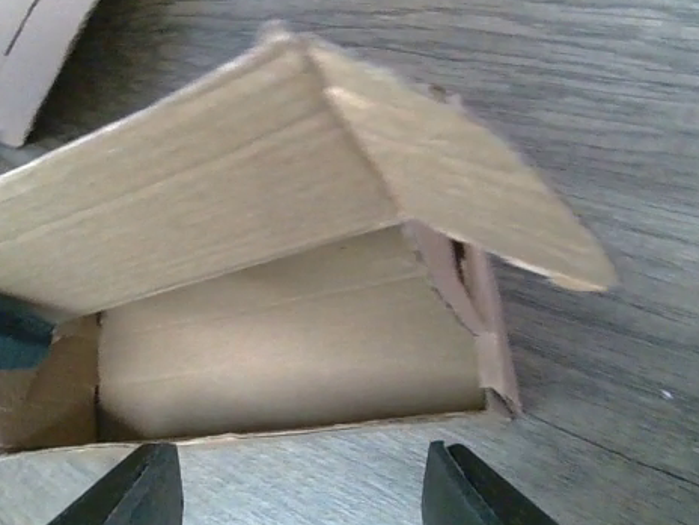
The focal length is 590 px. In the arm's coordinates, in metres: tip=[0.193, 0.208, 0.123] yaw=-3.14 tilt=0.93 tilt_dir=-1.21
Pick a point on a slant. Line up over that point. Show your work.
Slant: pixel (265, 192)
Spot straight below the gripper: (448, 501)
Error right in the image ≈ 0.006 m (measured in the arm's xy plane; from this camera angle, the point appears left of the landing spot)
Error up in the image ≈ 0.037 m
Image right, in the arm's axes = (cos(yaw), sin(yaw)) = (cos(-3.14), sin(-3.14)) = (-1.000, -0.002)
Image up, in the arm's axes = (-sin(yaw), cos(yaw)) = (0.002, -1.000)
Move = error right × image right + error up × image up = 0.006 × (-1.000, -0.002) + 0.037 × (0.002, -1.000) = (-0.006, -0.037) m
Goal = tip + move = (0.193, 0.208) + (-0.006, -0.037) = (0.187, 0.171) m
Length of the move = √((-0.006)² + (-0.037)²) = 0.037 m
Already lined up (within 0.02 m)? 0.037 ≥ 0.02, so no
